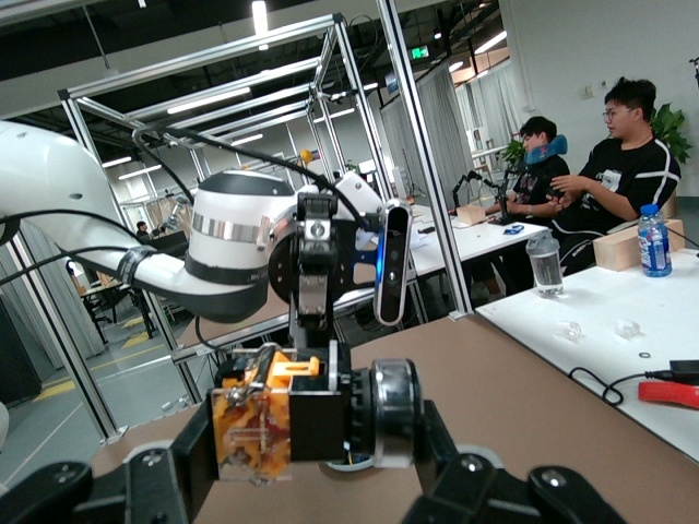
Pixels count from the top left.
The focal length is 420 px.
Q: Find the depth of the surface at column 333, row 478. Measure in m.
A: Approx. 0.810 meters
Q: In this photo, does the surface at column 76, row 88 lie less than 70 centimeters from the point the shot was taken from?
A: No
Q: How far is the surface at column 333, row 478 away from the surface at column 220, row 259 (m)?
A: Approx. 0.573 meters
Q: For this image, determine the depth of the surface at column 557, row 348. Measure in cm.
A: Approx. 101.6 centimeters
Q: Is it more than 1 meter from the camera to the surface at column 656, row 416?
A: No
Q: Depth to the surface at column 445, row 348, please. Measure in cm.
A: Approx. 118.0 centimeters
